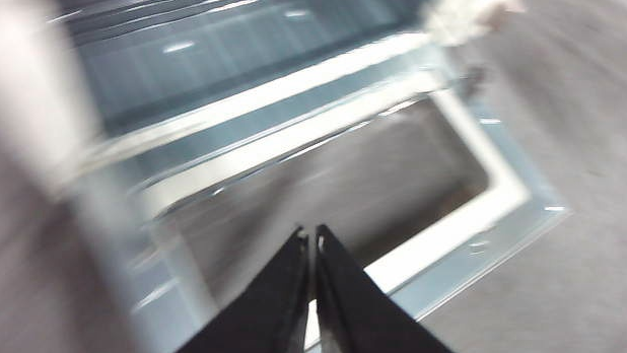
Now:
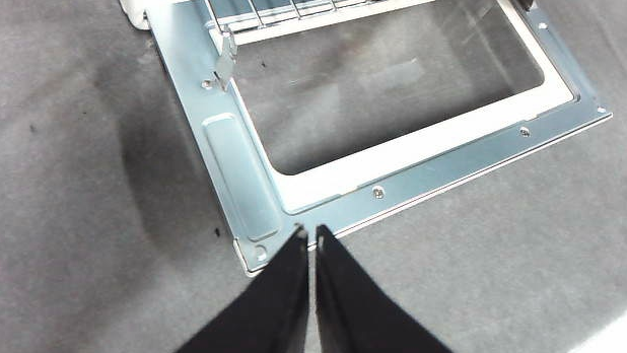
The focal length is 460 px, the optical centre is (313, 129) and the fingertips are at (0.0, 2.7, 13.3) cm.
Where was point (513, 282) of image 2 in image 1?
out of view
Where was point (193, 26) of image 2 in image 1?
[118, 194]
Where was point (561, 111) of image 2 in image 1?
[515, 217]
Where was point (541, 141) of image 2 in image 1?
[497, 257]
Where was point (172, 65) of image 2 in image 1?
[100, 244]
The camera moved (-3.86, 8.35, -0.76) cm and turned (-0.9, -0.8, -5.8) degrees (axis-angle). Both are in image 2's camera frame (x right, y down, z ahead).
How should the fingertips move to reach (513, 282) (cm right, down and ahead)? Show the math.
Same point in image 1: out of view, so can't triangulate
Depth: about 31.1 cm
Right of the camera = (x - centre x) * depth / focal length = (513 - 313) * 31.1 / 460 = 13.5 cm
Down from the camera = (y - centre y) * depth / focal length = (282 - 129) * 31.1 / 460 = 10.3 cm
From the fingertips = (right, down, depth) - fingertips = (13.5, 10.3, 31.1) - (0.0, 2.7, 13.3) = (13.5, 7.6, 17.8) cm
Would the fingertips close on that exact spot? no
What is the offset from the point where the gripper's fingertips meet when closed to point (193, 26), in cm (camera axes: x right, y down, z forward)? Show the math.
Same point in image 1: (118, 194)
Lens distortion: small
With the camera's turn undone = (118, 194) rotated by (0.9, 0.8, 5.8) degrees = (121, 167)
Shift in y = 167 - 26 = 141 px
Pixels from centre = 167 - 129 = 38 px
Depth = (focal length * move down - pixels from centre * move ahead) / shift = (460 * 8.35 - 38 * (-0.76)) / 141 = (3841 - (-28.88)) / 141 = 3869.88 / 141 = 27.4 cm
Right of the camera = (x - centre x) * depth / focal length = (193 - 313) * 27.4 / 460 = -7.1 cm
Down from the camera = (y - centre y) * depth / focal length = (26 - 129) * 27.4 / 460 = -6.1 cm
From the fingertips = (right, down, depth) - fingertips = (-7.1, -6.1, 27.4) - (0.0, 2.7, 13.3) = (-7.1, -8.8, 14.1) cm
Would the fingertips close on that exact spot? no
